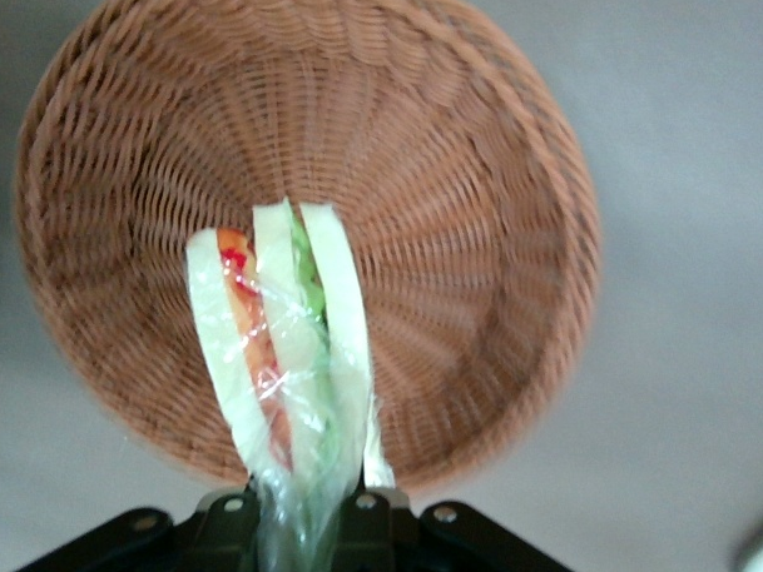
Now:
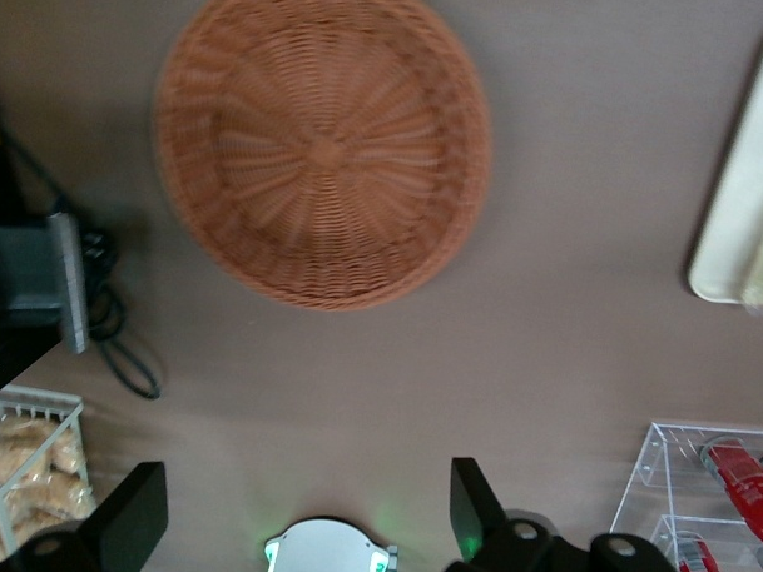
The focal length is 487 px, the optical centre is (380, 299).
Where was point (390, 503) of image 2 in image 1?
out of view
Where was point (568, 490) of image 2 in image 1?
out of view
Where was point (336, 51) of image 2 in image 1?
[381, 121]
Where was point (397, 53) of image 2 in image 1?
[478, 159]
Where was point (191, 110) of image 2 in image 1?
[102, 129]
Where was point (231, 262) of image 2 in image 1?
[103, 380]
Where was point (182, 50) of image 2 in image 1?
[106, 27]
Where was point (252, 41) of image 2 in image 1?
[246, 55]
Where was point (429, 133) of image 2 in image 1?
[480, 289]
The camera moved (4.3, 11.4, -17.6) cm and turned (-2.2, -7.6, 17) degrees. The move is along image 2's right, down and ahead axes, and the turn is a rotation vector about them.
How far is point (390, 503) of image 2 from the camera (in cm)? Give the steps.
Match in image 1: out of view, so can't triangulate
Depth by eye ≈ 69.7 cm
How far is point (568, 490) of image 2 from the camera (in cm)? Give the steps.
Match in image 1: out of view, so can't triangulate
Depth by eye ≈ 66.1 cm
